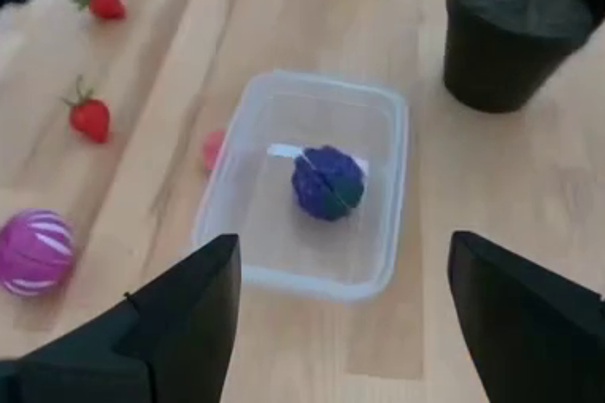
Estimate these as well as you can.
Operator: In the left-right direction, how far is the pink fruit at pixel (32,241) from the fingers?
Robot: 16.9 centimeters to the left
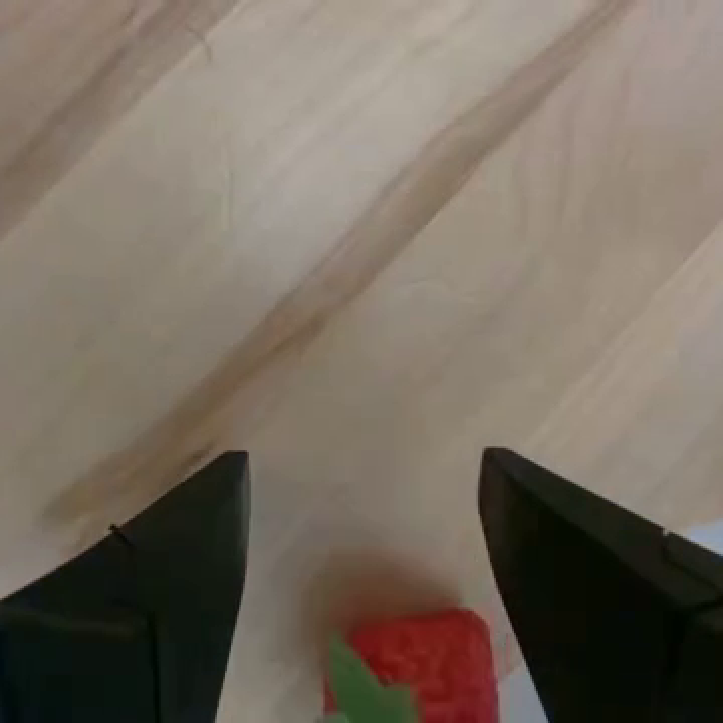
Operator: In the left-right direction, how far is the red strawberry from the fingers?
Robot: 1.3 centimeters to the right
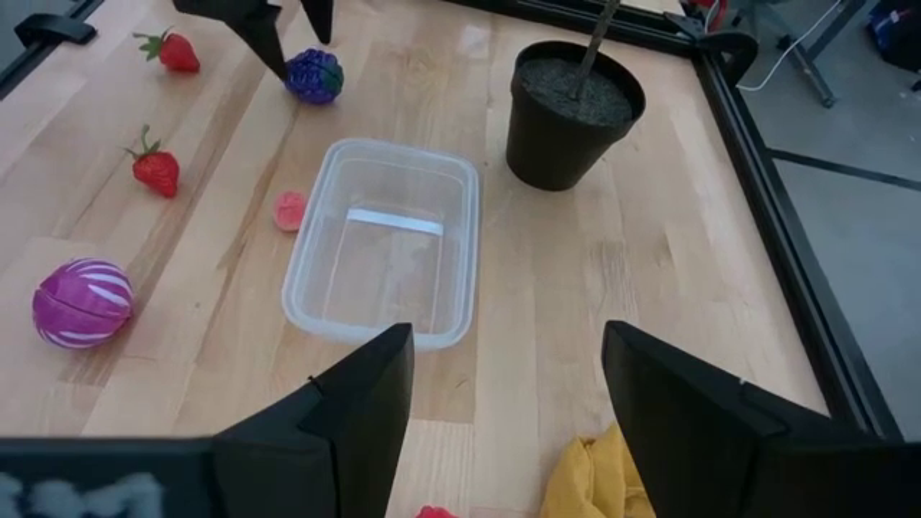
Operator: In the left-right direction, how far is the red strawberry at pixel (154,167) from the fingers?
Robot: 24.6 centimeters to the left
